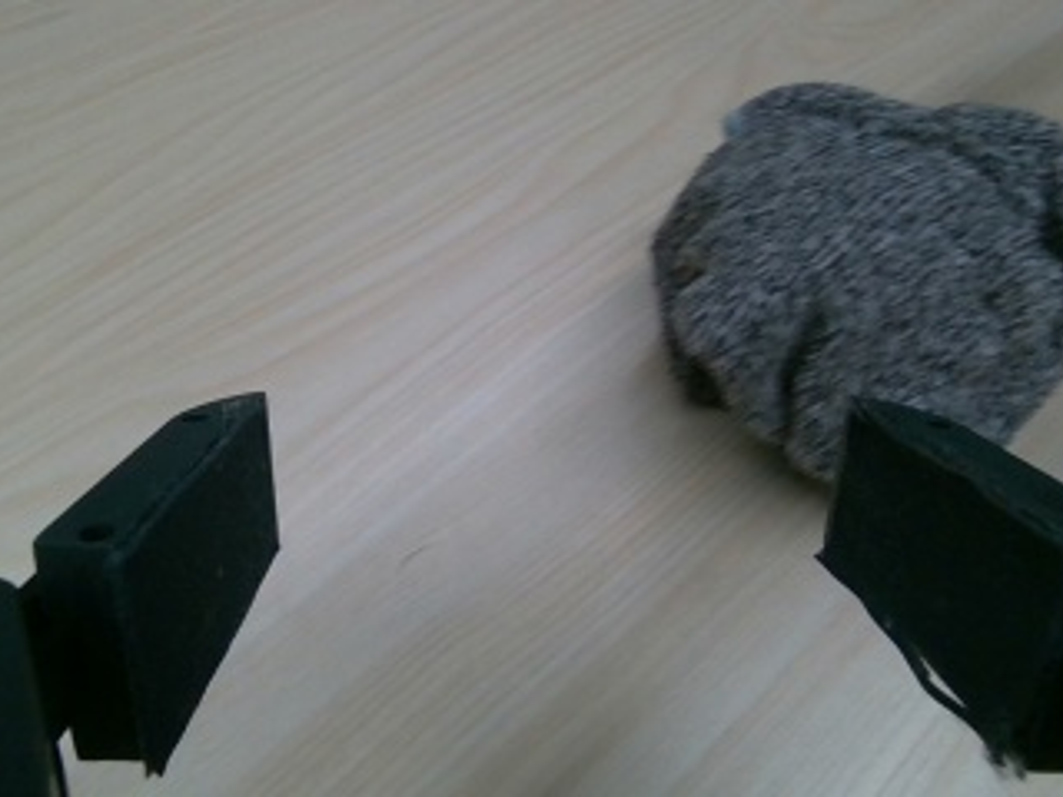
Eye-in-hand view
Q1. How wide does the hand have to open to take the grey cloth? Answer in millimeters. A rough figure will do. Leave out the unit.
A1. 88

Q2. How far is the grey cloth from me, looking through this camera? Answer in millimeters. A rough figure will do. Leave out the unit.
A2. 151

